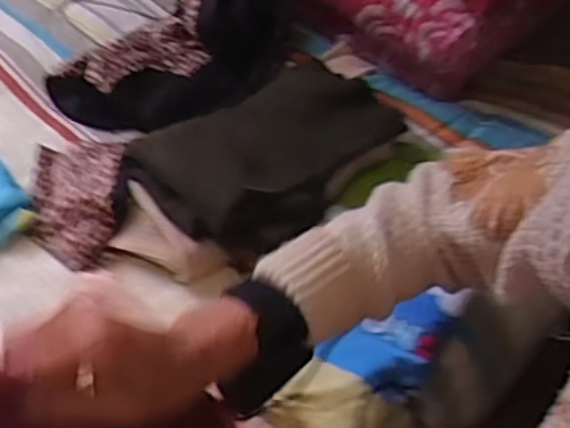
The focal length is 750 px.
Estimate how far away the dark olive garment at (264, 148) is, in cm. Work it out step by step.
Edge pixels: (164, 214), (392, 107)
True size ≈ 28.5 cm
Size in the image = √((392 - 164)² + (214 - 107)²) = 252 px
Distance = focal length × true size / size in the image = 750 × 28.5 / 252 = 84.8 cm
